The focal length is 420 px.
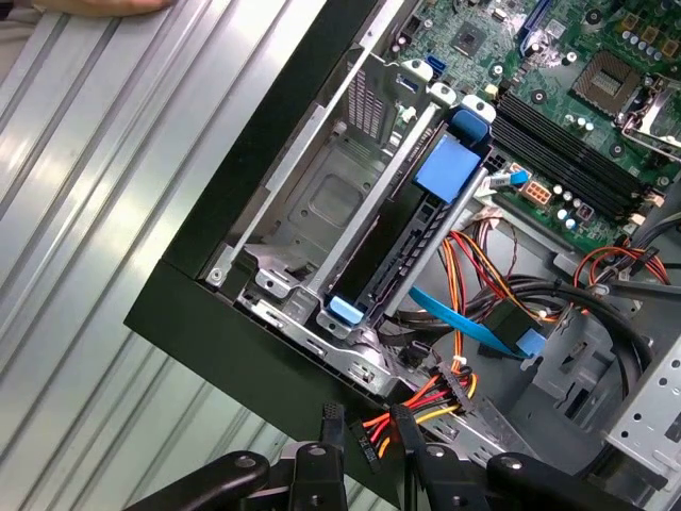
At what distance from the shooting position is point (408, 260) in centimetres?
21.2

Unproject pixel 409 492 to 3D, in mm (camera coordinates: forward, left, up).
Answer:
(111, -18, -62)

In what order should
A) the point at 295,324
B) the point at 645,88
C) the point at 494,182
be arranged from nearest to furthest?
the point at 295,324, the point at 494,182, the point at 645,88

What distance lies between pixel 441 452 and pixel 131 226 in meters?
0.340

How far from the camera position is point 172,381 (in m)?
0.370

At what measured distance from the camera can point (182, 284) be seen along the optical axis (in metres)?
0.188

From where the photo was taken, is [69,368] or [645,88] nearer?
[645,88]

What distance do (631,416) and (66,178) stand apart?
438 mm

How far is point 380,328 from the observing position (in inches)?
11.92

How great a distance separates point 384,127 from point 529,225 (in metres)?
0.149

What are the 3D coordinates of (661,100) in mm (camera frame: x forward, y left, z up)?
(321, -248, 124)

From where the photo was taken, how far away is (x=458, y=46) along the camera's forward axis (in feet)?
1.083

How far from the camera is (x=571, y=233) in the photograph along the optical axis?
0.333 meters

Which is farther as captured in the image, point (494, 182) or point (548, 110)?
point (548, 110)

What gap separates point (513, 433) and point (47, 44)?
1.573ft

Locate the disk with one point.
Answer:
[411,233]

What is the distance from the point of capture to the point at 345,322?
0.202m

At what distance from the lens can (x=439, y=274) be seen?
0.351 metres
